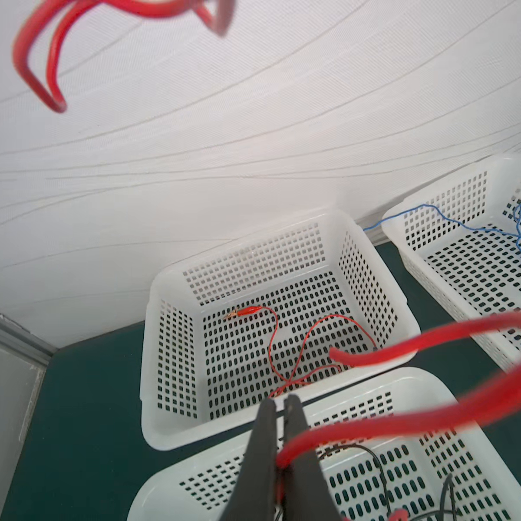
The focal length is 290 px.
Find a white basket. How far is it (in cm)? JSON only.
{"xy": [308, 268], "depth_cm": 54.5}
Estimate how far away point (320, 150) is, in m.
0.422
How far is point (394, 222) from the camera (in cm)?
46.3
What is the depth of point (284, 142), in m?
0.402
